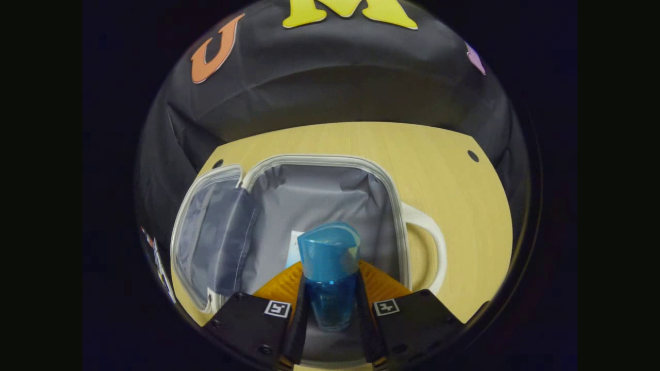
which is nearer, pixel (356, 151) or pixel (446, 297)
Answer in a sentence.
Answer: That would be pixel (446, 297).
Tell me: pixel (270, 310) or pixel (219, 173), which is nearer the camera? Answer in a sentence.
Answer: It looks like pixel (270, 310) is nearer.
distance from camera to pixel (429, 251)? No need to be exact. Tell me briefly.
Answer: About 219 mm from the camera.
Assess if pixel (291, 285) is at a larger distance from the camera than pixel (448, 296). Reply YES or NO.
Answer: NO.
